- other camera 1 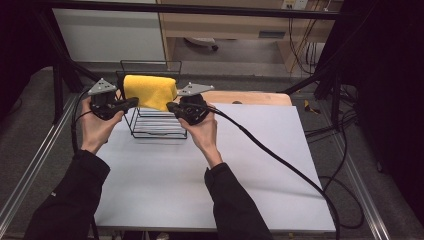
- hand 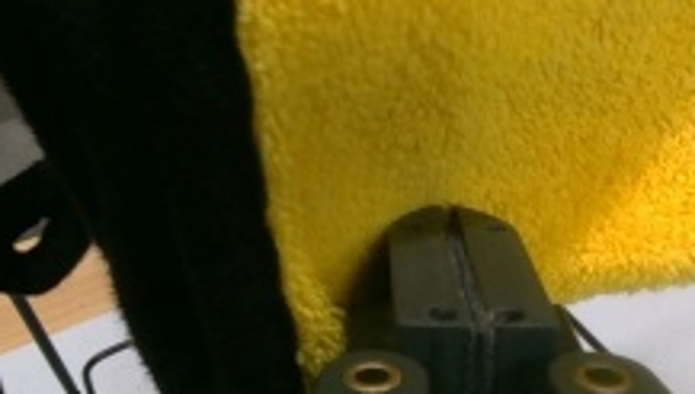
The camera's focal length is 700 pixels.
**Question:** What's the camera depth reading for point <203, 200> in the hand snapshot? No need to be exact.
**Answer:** 81 millimetres

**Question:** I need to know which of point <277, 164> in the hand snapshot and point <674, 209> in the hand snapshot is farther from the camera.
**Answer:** Point <674, 209> in the hand snapshot

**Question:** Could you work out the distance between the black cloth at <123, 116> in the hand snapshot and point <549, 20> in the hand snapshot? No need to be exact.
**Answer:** 54 millimetres

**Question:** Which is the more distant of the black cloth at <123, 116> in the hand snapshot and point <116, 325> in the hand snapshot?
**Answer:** Point <116, 325> in the hand snapshot

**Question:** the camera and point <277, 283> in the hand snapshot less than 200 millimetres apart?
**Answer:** Yep

